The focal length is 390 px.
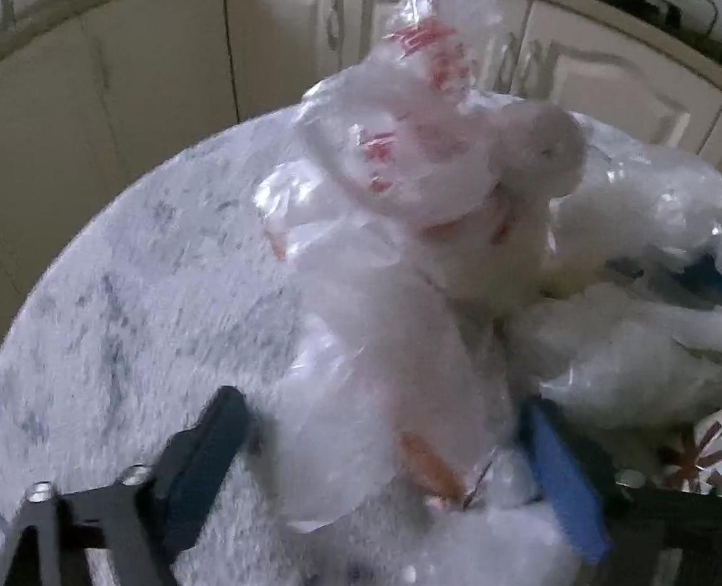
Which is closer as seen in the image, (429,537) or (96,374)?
(429,537)

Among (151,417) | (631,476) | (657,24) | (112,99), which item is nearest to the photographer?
(631,476)

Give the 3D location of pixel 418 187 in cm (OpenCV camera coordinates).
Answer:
(1.2, -2.3, 8.3)

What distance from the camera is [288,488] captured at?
0.10 m

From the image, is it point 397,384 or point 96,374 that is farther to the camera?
point 96,374

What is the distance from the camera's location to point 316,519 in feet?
0.31

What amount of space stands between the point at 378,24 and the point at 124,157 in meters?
0.69

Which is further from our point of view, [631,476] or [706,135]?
[706,135]

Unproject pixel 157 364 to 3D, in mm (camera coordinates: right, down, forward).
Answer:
(-70, 25, 122)

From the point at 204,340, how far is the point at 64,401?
0.06 meters

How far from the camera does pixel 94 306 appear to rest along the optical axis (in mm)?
134

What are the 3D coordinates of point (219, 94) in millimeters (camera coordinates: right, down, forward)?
(-422, -581, 1010)

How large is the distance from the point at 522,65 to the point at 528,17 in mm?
98

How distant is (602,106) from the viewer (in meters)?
0.56

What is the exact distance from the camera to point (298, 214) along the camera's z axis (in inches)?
4.38

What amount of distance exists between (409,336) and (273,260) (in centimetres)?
7.4

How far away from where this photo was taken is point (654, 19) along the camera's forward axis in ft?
1.44

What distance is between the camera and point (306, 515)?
95mm

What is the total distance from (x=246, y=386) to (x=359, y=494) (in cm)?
4.9

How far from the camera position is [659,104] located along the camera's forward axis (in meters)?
0.48

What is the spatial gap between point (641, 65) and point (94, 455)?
31.05 inches

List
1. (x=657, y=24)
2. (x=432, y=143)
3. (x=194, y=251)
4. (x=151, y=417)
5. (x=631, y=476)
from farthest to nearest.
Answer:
(x=657, y=24) > (x=194, y=251) > (x=151, y=417) > (x=432, y=143) > (x=631, y=476)

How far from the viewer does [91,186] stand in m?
0.79
